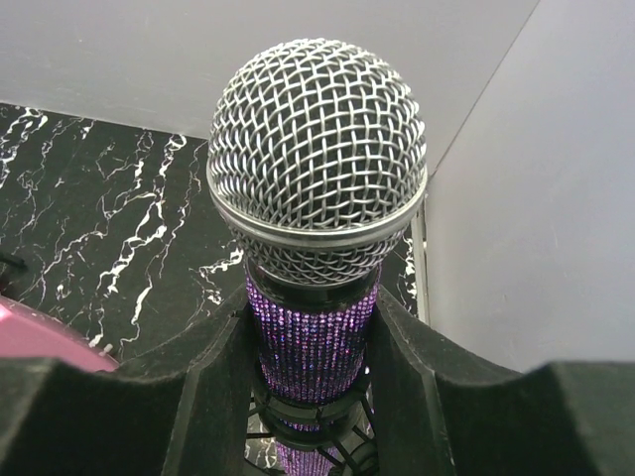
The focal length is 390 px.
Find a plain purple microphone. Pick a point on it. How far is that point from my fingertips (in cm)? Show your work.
Where the fingertips would meet: pixel (314, 293), depth: about 14.9 cm
Plain purple microphone: pixel (318, 173), depth: about 7.1 cm
Ahead = object depth - fingertip depth = 7.1 - 14.9 = -7.8 cm
Right of the fingertips: about 0.2 cm
Down from the fingertips: about -3.2 cm
Distance = sqrt(ahead^2 + right^2 + down^2) = sqrt((-7.8)^2 + 0.2^2 + (-3.2)^2) = 8.4 cm
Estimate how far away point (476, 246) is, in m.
0.466
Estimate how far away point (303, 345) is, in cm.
10.8
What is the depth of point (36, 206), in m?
0.500
